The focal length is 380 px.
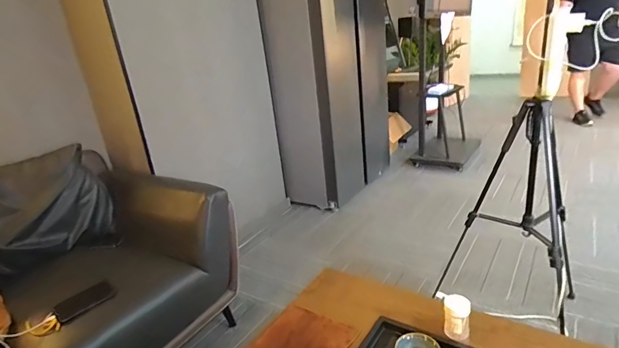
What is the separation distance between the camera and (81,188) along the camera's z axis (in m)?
1.450

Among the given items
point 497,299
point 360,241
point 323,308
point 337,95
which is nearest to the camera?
point 323,308

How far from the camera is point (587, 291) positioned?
153.2 centimetres

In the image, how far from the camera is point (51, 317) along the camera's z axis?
108.0 cm

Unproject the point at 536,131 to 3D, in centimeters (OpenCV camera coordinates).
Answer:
(68.4, -13.0, 115.2)

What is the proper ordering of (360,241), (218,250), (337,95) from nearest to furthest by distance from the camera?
(218,250)
(360,241)
(337,95)

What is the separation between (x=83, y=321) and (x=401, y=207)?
6.063ft

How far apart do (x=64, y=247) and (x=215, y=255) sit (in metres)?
0.577

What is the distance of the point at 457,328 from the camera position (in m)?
0.718

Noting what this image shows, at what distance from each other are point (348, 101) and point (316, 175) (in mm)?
525

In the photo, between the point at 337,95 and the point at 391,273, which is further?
the point at 337,95

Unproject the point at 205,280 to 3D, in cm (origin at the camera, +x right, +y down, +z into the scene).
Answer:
(-37.5, 38.3, 137.5)

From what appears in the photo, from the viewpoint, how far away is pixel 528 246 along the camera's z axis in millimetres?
1871

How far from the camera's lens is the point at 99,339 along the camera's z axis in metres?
1.092

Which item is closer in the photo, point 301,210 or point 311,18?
point 311,18

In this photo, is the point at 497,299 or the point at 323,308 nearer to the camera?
the point at 323,308

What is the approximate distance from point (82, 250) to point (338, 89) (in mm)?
1592

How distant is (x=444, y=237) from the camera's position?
214.7cm

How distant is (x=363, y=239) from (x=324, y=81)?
3.113 feet

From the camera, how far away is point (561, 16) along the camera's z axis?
3.284 ft

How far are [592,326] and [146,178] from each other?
179.6 cm

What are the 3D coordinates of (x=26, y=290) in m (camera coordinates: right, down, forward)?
(-0.989, 0.408, 1.336)

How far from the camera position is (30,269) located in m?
1.364
